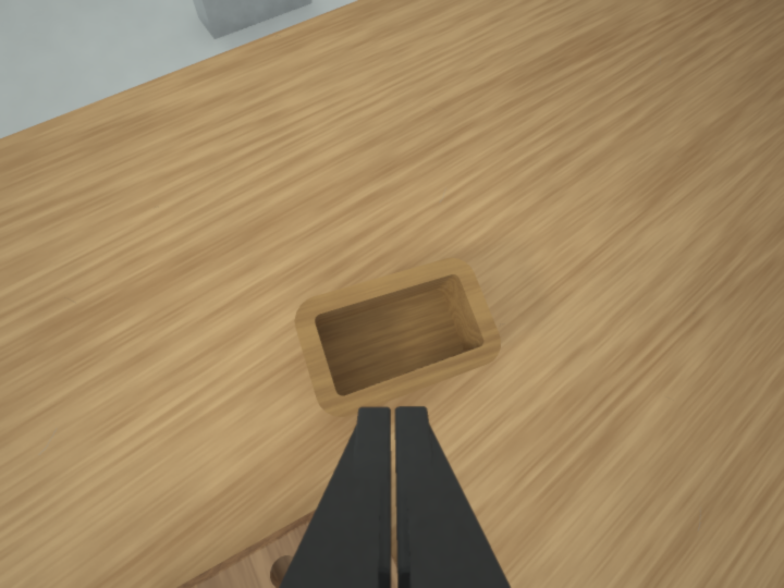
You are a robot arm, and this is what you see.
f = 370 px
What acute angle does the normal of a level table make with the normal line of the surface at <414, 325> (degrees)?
0°
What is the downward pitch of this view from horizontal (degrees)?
72°
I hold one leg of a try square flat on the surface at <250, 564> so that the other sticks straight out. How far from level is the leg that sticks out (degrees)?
90°
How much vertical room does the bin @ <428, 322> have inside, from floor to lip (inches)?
1 inch
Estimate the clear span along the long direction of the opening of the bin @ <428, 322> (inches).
3 inches
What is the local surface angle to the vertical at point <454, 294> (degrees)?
0°
